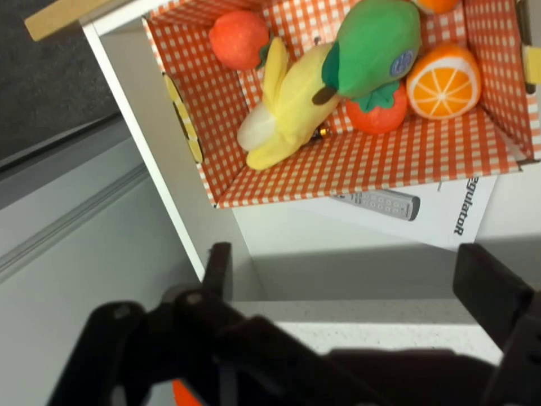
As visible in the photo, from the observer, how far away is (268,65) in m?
0.36

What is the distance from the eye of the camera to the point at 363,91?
31.7 cm

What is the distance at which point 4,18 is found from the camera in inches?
57.76

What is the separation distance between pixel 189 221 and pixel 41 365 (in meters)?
0.20

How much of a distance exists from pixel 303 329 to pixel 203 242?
0.17m

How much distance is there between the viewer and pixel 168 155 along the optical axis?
423 millimetres

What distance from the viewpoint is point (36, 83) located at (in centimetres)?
155.0

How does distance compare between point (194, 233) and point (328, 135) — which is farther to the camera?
point (194, 233)

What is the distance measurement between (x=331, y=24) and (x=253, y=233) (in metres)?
0.26

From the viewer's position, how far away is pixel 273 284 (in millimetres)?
550

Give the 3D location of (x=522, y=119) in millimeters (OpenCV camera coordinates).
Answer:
(156, -52, 260)

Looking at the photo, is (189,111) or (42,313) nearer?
(189,111)

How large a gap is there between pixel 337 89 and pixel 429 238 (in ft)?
0.62

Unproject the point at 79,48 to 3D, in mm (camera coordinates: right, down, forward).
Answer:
(-650, -528, 1398)

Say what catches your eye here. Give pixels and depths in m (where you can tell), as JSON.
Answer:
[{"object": "orange slice", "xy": [442, 87], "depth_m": 0.322}, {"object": "checked basket", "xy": [373, 164], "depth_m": 0.338}, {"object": "leaflet", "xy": [441, 220], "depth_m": 0.405}, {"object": "green fruit", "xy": [379, 47], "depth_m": 0.297}, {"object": "banana", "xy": [288, 107], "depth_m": 0.353}, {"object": "orange plush toy", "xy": [185, 394]}]

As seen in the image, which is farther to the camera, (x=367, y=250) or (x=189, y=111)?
(x=367, y=250)

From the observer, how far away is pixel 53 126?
1.62m

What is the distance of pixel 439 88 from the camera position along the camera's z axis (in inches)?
12.69
